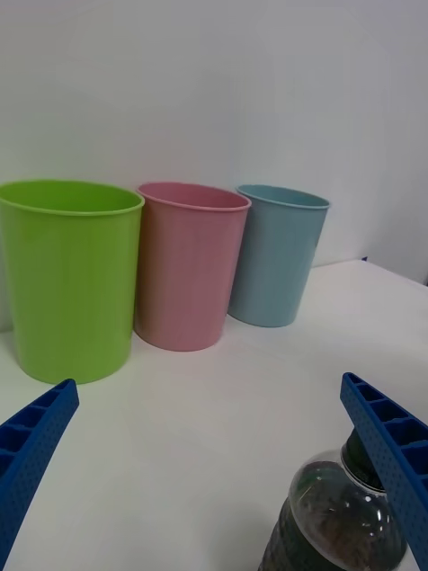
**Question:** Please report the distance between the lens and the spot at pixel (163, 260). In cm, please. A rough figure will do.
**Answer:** 48

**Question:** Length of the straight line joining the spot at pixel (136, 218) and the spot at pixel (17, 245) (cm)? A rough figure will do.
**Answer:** 13

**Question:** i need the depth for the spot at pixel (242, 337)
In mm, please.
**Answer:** 596

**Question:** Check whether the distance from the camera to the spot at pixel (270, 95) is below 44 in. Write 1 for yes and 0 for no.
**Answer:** 1

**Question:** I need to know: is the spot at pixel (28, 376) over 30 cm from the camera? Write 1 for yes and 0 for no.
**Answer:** 1

